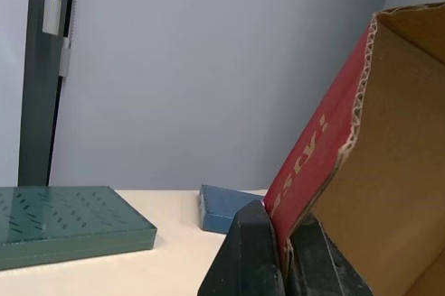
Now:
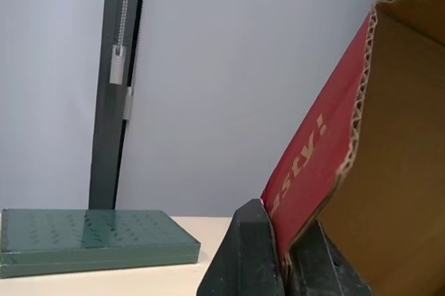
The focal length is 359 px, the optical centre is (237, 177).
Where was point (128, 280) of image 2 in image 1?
[79, 275]
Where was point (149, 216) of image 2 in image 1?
[96, 194]
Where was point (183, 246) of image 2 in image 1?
[138, 232]
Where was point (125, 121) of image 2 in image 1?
[61, 78]
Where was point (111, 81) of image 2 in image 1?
[44, 30]
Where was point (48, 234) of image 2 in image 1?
out of view
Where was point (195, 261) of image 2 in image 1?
[151, 247]
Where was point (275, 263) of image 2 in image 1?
on the gripper
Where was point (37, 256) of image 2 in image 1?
out of view
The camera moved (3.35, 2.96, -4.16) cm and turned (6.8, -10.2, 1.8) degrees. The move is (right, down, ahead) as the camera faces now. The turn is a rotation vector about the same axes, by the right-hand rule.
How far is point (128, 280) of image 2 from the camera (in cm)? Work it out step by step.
In image 1: (79, 275)
Lens distortion: small
Without the rotation = (79, 275) rotated by (-6.8, 10.2, -1.8) degrees = (150, 319)
Parallax in y = 319 - 280 = 39 px
Pixels from centre = 319 - 177 = 142 px
Depth = (focal length · move down - pixels from centre · move ahead) / parallax = (359 · 2.96 - 142 · (-4.16)) / 39 = (1062.64 - (-590.72)) / 39 = 1653.36 / 39 = 42.4 cm
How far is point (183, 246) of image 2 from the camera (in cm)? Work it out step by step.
In image 1: (138, 232)
Lens distortion: small
Without the rotation = (138, 232) rotated by (-6.8, 10.2, -1.8) degrees = (205, 276)
Parallax in y = 276 - 246 = 30 px
Pixels from centre = 276 - 177 = 99 px
Depth = (focal length · move down - pixels from centre · move ahead) / parallax = (359 · 2.96 - 99 · (-4.16)) / 30 = (1062.64 - (-411.84)) / 30 = 1474.48 / 30 = 49.1 cm
